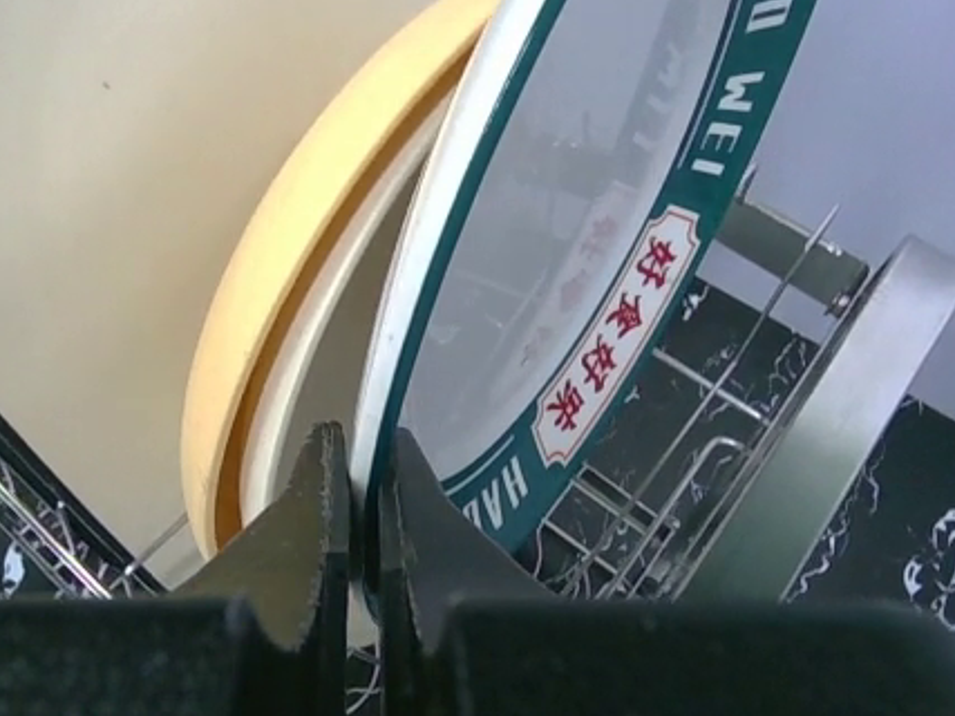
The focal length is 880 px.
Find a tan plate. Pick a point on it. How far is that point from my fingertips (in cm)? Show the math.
Where the fingertips would meet: at (365, 446), depth: about 14.9 cm
Tan plate: at (314, 222), depth: about 15.3 cm
Forward = object depth - fingertip depth = 15.3 - 14.9 = 0.4 cm
Right of the fingertips: about -0.9 cm
Down from the fingertips: about -3.8 cm
Distance = sqrt(forward^2 + right^2 + down^2) = sqrt(0.4^2 + (-0.9)^2 + (-3.8)^2) = 3.9 cm
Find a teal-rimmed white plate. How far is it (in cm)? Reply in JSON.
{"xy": [638, 48], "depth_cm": 17.7}
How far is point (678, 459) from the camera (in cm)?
65.8
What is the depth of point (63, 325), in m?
0.198
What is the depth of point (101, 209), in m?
0.195
